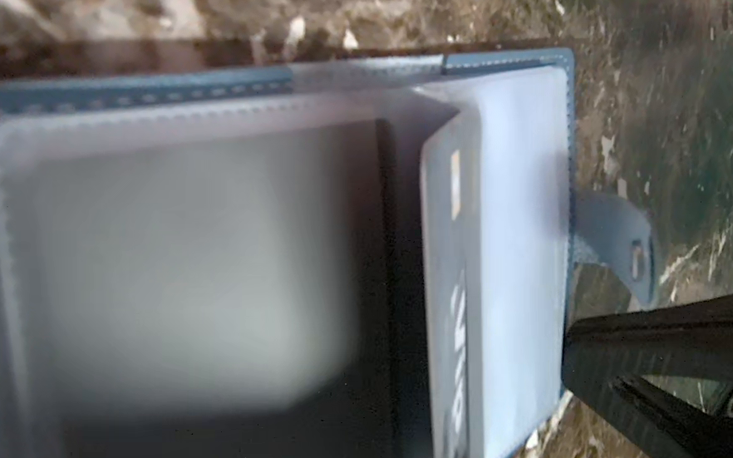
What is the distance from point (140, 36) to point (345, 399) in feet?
0.208

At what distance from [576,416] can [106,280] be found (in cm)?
17.4

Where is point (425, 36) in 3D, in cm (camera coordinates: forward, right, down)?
(11.5, 1.3, -3.8)

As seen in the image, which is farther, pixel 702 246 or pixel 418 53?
pixel 702 246

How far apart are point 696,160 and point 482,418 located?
21.6 centimetres

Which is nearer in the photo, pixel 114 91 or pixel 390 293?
pixel 114 91

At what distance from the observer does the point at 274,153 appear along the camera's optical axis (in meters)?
0.085

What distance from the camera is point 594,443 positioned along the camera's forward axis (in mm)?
213

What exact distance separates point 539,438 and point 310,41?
139 mm

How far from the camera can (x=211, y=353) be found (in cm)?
8.3

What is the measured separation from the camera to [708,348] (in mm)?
145

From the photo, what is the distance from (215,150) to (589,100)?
0.138m

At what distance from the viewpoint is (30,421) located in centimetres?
6.8

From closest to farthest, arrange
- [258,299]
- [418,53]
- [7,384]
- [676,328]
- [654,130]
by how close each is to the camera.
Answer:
[7,384], [258,299], [418,53], [676,328], [654,130]

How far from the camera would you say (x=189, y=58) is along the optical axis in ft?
0.269

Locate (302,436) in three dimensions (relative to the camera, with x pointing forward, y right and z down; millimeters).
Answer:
(97, -10, 31)

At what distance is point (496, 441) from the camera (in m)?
0.146

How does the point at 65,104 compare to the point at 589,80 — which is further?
the point at 589,80

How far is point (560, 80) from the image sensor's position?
0.145 metres

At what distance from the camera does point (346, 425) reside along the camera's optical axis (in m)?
0.103

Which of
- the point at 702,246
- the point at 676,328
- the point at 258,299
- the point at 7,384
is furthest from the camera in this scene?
the point at 702,246

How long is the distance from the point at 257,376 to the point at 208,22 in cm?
4.9

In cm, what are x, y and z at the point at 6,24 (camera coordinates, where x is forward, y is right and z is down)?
(6.7, -4.0, -2.2)
